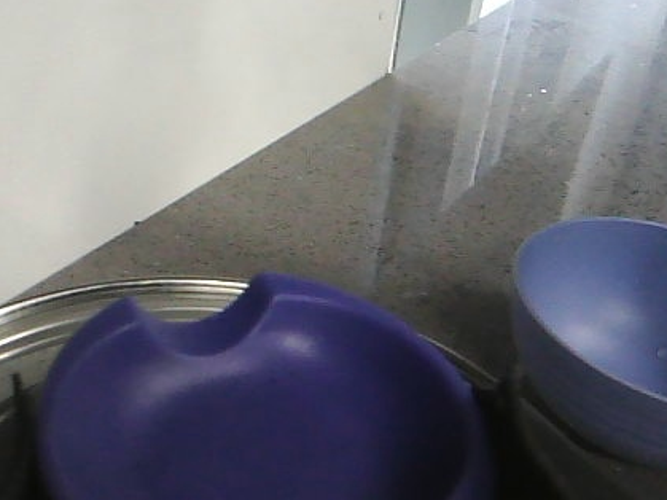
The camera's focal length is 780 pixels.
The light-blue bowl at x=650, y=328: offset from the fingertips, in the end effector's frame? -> right 20.3 centimeters, down 13.4 centimeters, forward 27.4 centimeters
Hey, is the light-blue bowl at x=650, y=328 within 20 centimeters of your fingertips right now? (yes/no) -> no
